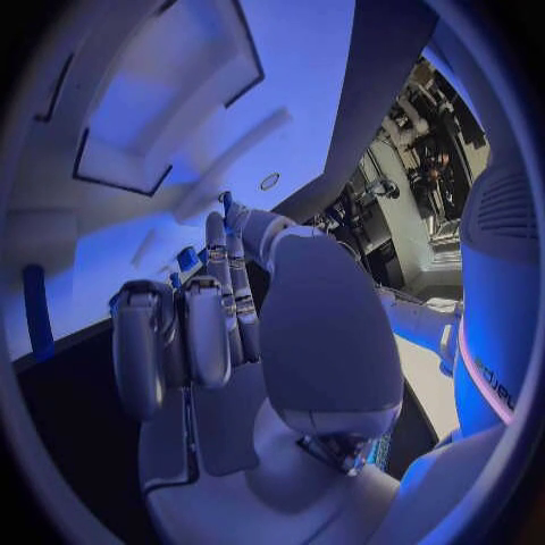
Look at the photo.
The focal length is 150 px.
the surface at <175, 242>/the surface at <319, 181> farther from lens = the surface at <319, 181>
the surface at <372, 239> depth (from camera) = 116.5 cm
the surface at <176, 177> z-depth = 7.7 cm
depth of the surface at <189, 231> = 13.9 cm
